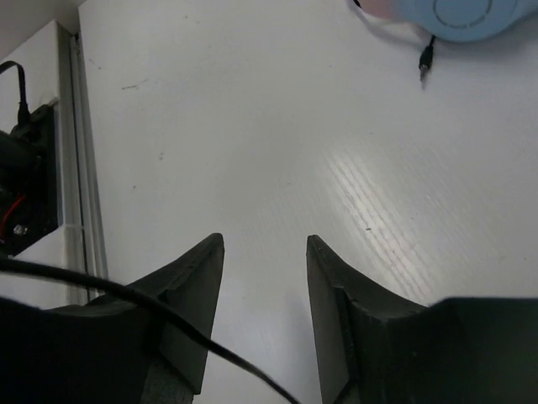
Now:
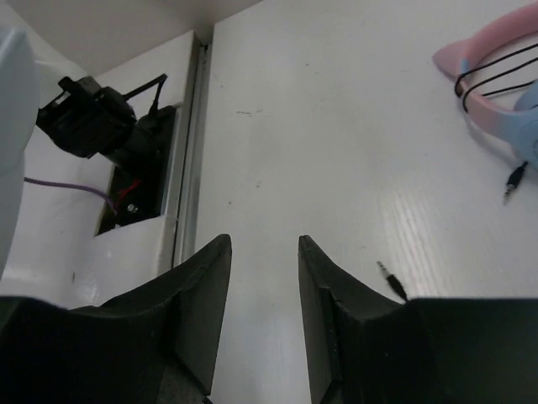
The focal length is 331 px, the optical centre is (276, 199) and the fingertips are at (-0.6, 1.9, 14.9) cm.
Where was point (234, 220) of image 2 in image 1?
[143, 205]
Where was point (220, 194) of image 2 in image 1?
[122, 181]
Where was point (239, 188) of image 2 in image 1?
[142, 168]
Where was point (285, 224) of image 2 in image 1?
[204, 194]
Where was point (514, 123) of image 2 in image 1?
out of view
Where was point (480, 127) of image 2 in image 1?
[377, 17]
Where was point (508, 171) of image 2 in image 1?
[418, 54]
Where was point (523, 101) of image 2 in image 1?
out of view
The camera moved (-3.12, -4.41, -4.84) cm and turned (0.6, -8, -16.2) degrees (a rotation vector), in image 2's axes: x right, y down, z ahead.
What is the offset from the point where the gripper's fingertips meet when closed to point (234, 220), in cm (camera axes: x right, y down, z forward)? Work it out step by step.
In image 1: (143, 205)
Lens distortion: small
Corrected for the turn = (143, 205) rotated by (-0.6, 8, 16.2) degrees = (197, 179)
Parallax in y = 179 - 220 = -41 px
Pixels from centre = 179 - 199 = -20 px
Depth = (focal length · move down - pixels from centre · move ahead) / parallax = (331 · (-4.41) - (-20) · (-4.84)) / (-41) = (-1459.71 - 96.8) / (-41) = -1556.51 / (-41) = 38.0 cm
Right of the camera = (x - centre x) · depth / focal length = (234 - 276) · 38.0 / 331 = -4.8 cm
Down from the camera = (y - centre y) · depth / focal length = (220 - 199) · 38.0 / 331 = 2.4 cm
Offset = (right, down, depth) - fingertips = (-4.8, 2.4, 38.0) - (-0.6, 1.9, 14.9) = (-4.2, 0.5, 23.1) cm
If I closed now, would that point be between the fingertips? no
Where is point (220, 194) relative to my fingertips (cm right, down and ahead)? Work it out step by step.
In image 1: (122, 181)
Lens distortion: small
Corrected for the turn = (122, 181) rotated by (-0.6, 8, 16.2) degrees = (185, 151)
Parallax in y = 151 - 194 = -43 px
Pixels from centre = 151 - 199 = -48 px
Depth = (focal length · move down - pixels from centre · move ahead) / parallax = (331 · (-4.41) - (-48) · (-4.84)) / (-43) = (-1459.71 - 232.32) / (-43) = -1692.03 / (-43) = 39.3 cm
Right of the camera = (x - centre x) · depth / focal length = (220 - 276) · 39.3 / 331 = -6.6 cm
Down from the camera = (y - centre y) · depth / focal length = (194 - 199) · 39.3 / 331 = -0.6 cm
Offset = (right, down, depth) - fingertips = (-6.6, -0.6, 39.3) - (-0.6, 1.9, 14.9) = (-6.0, -2.5, 24.4) cm
If I closed now, would that point be between the fingertips? no
